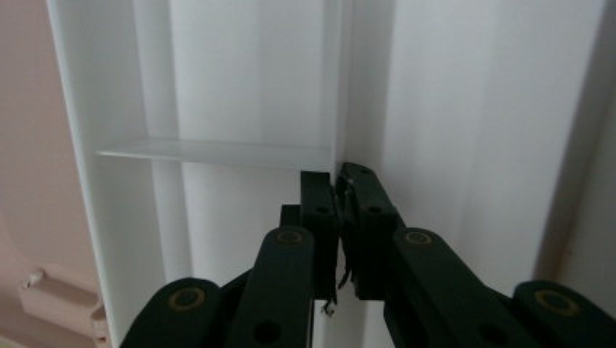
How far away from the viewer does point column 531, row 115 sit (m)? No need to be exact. 0.10
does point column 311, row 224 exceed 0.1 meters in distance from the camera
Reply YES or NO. NO.
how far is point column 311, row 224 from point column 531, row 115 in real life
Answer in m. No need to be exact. 0.08
